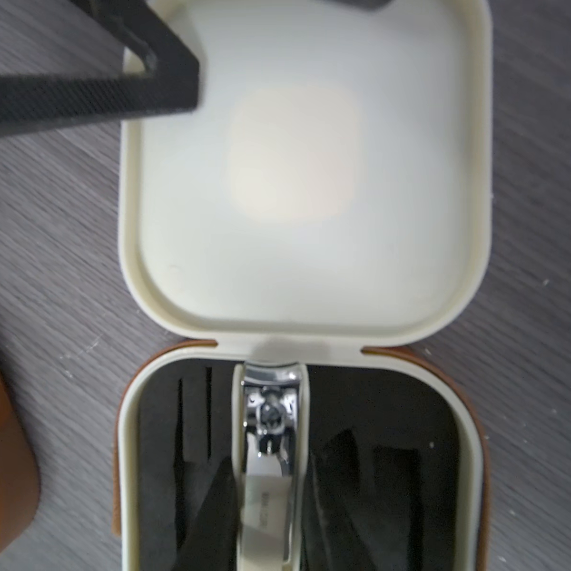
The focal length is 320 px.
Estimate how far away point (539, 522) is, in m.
0.101
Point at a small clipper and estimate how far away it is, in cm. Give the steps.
Pixel: (283, 397)
Endpoints: (239, 467), (305, 467)
Apparent size = 305 - 239 = 66 px
Real size ≈ 1.7 cm
Distance = focal length * real size / apparent size = 320 * 1.7 / 66 = 8.2 cm
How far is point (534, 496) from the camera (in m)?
0.101
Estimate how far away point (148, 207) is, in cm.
10.1
